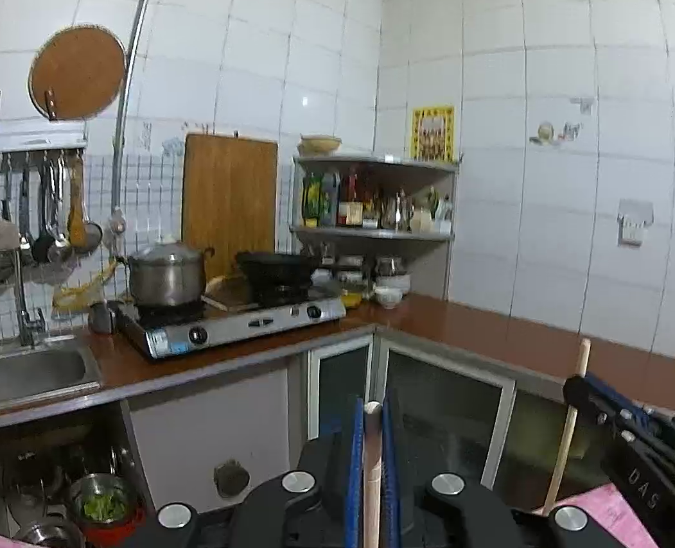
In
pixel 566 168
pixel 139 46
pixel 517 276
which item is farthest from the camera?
pixel 517 276

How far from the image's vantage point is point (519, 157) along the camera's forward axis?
1550 mm

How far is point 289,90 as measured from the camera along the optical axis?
5.586ft

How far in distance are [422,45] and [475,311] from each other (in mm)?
1420

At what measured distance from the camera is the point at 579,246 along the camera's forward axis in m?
1.393

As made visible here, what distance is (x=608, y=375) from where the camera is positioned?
3.155 feet

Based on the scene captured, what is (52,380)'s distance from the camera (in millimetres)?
792

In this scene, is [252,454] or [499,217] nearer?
[252,454]

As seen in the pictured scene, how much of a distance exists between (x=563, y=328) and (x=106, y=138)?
6.287 feet

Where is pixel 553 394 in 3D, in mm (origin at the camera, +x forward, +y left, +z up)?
(957, -605, -332)

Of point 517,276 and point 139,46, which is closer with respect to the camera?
point 139,46

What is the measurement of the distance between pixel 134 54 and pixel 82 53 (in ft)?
0.677

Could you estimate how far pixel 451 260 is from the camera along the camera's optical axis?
72.53 inches

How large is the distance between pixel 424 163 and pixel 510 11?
922 millimetres

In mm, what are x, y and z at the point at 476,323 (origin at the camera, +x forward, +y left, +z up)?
(1489, -547, -189)

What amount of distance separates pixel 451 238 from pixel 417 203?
234 millimetres

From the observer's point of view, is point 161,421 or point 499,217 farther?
point 499,217

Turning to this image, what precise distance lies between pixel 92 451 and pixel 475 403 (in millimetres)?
1305

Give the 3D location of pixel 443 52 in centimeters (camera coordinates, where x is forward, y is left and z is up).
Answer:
(176.2, -51.3, 114.9)

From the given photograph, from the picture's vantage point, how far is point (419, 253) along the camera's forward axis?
195.9 centimetres

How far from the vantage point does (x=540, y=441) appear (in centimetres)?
103.0

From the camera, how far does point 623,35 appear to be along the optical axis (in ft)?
3.640

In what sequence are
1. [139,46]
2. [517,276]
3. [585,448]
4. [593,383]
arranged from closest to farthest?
1. [593,383]
2. [585,448]
3. [139,46]
4. [517,276]
